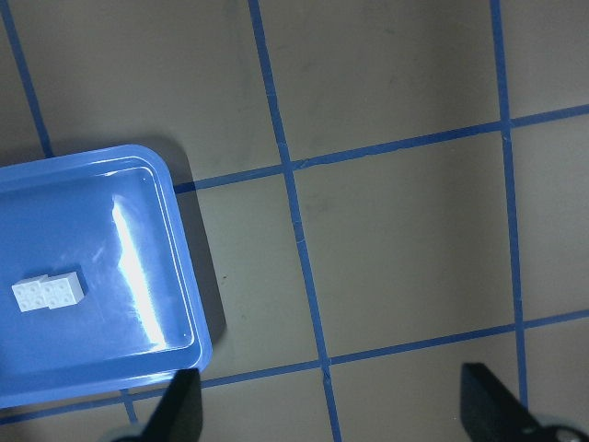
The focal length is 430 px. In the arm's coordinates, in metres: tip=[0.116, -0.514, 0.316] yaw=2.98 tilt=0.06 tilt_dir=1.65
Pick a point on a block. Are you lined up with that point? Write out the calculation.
Block: at (28, 290)
Going straight down, the gripper lands at: (303, 224)
Error right in the image ~ -0.304 m
Error up in the image ~ -0.061 m
Image right, in the arm's axes = (cos(yaw), sin(yaw)) = (cos(2.98), sin(2.98)) = (-0.987, 0.161)
Image up, in the arm's axes = (-sin(yaw), cos(yaw)) = (-0.161, -0.987)
Move = error right * image right + error up * image up = -0.304 * (-0.987, 0.161) + (-0.061) * (-0.161, -0.987) = (0.310, 0.011) m
New position = tip + move = (0.116, -0.514) + (0.310, 0.011) = (0.426, -0.503) m
Distance to move = sqrt(0.310**2 + 0.011**2) = 0.310 m
Lined up (within 0.02 m)? 0.310 >= 0.02, so no
